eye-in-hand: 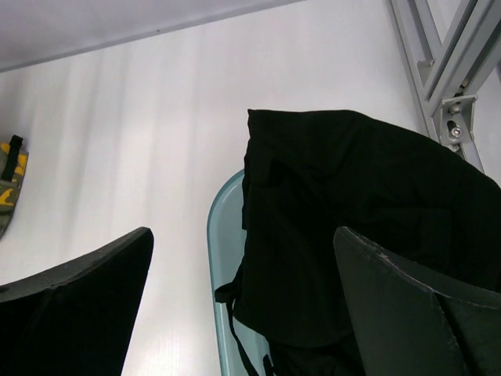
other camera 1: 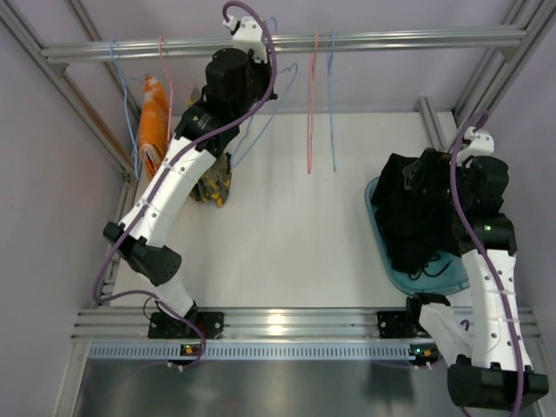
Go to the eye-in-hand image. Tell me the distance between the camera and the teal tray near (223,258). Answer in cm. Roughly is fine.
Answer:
About 35 centimetres.
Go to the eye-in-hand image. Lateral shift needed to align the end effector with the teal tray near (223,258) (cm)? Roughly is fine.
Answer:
3 centimetres left.
